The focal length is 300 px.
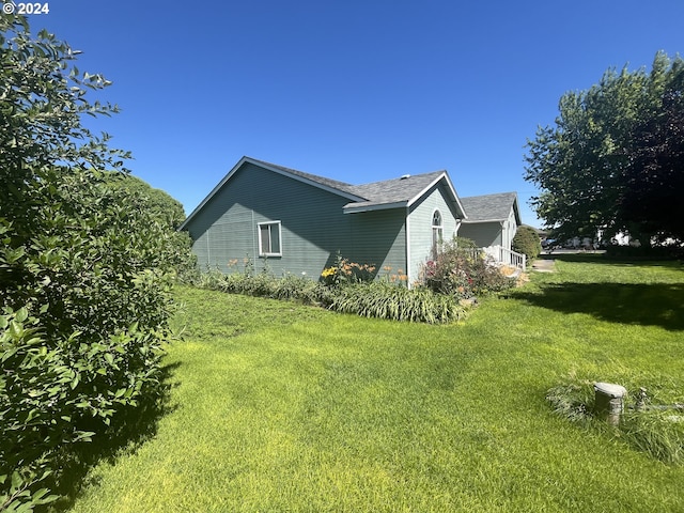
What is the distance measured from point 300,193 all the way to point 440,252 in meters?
5.63

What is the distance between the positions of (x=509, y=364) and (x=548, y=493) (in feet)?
8.57

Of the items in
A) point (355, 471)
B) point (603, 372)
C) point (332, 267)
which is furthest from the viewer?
point (332, 267)

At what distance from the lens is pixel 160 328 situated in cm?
324

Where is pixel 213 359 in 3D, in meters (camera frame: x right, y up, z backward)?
(-2.26, -1.81, -5.26)

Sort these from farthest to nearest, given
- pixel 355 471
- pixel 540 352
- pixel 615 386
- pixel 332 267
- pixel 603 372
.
pixel 332 267 → pixel 540 352 → pixel 603 372 → pixel 615 386 → pixel 355 471

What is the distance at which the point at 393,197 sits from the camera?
9.45 metres

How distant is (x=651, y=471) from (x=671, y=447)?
1.27ft

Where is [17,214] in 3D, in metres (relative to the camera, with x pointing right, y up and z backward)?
(-2.28, 0.30, -2.11)

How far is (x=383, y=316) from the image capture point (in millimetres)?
7895

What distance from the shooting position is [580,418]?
3211 millimetres

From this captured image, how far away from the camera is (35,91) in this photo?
2348 mm

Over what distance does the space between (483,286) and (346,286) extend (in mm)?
4903

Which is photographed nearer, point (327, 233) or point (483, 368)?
point (483, 368)

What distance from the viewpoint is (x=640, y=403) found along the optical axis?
3139mm

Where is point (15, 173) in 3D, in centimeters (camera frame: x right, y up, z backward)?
(-240, 61, -221)

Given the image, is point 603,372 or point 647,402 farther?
point 603,372

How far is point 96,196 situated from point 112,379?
1.63m

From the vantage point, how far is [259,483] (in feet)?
8.18

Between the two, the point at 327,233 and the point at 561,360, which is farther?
the point at 327,233

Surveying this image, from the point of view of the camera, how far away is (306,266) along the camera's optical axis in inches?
460

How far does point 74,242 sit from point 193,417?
7.92ft

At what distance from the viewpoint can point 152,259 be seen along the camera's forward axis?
283cm
